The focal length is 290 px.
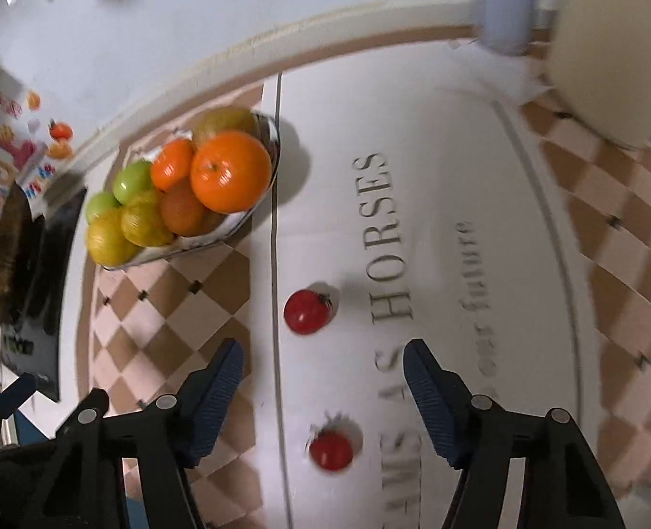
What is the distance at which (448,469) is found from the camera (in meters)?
0.151

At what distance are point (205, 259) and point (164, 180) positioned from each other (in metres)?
0.090

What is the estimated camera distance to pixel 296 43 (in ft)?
0.998

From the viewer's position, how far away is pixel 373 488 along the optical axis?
0.161 m

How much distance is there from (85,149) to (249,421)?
1.888ft

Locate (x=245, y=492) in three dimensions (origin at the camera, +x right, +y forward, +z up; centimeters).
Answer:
(-6.6, 18.4, -19.0)

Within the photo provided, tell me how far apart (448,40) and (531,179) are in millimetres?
221

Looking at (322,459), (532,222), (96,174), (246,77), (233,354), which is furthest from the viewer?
(96,174)

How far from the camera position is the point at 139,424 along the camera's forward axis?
6.1 cm

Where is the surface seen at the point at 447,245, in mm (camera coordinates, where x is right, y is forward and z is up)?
(88, 198, 14)

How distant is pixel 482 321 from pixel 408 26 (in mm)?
365

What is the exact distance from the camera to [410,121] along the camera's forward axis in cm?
23.8

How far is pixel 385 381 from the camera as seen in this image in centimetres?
18.4

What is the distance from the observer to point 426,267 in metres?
0.198

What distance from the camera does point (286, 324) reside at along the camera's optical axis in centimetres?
21.7

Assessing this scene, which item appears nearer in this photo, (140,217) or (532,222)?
(532,222)

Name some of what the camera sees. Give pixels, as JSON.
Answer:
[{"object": "fruit-filled glass bowl", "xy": [190, 210]}]

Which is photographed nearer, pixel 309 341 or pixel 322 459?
pixel 322 459
